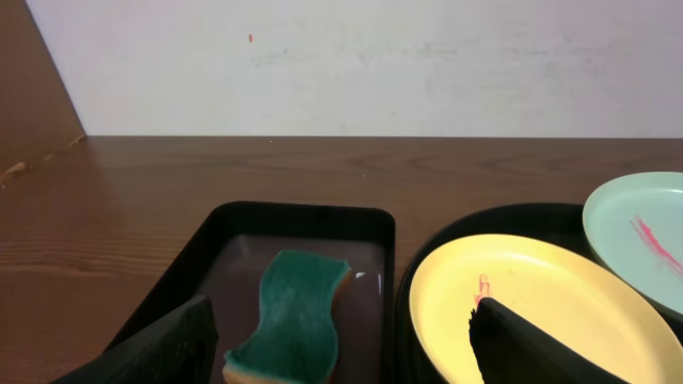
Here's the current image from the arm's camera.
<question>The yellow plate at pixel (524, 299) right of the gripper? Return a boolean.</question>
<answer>True</answer>
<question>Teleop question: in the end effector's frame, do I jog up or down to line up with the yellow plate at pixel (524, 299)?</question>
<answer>down</answer>
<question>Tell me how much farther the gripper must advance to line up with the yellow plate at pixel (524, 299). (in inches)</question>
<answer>6</answer>
